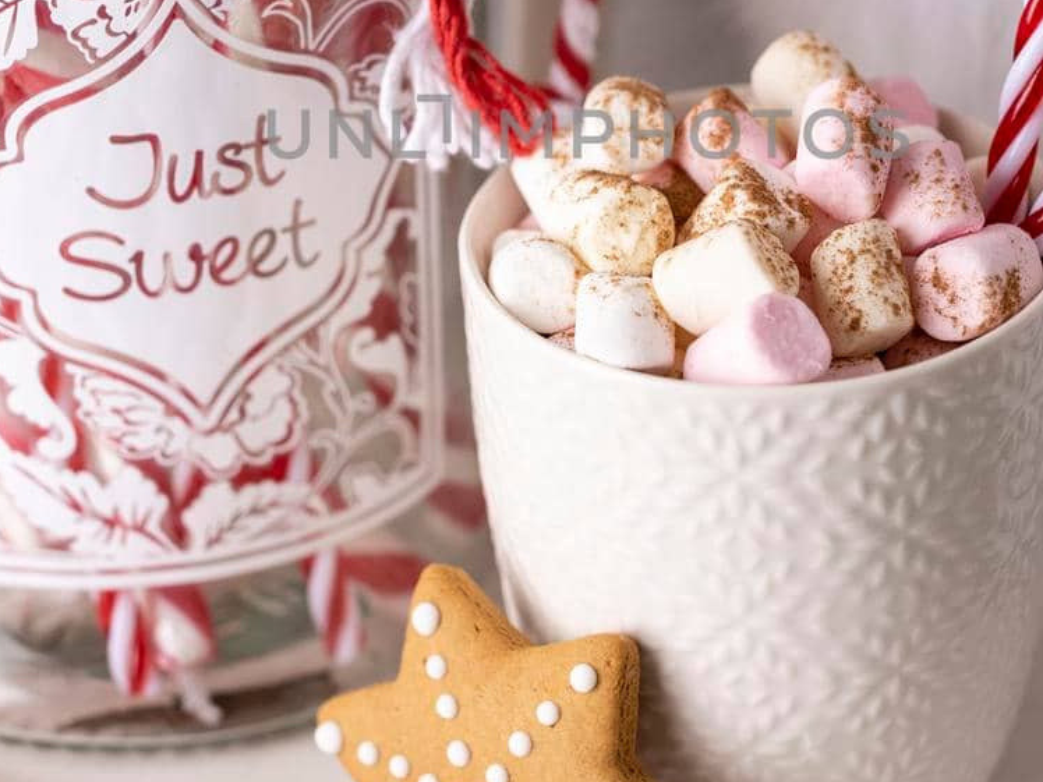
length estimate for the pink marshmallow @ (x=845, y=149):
0.02 metres
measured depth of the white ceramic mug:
0.47 metres
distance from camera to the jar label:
0.51 metres
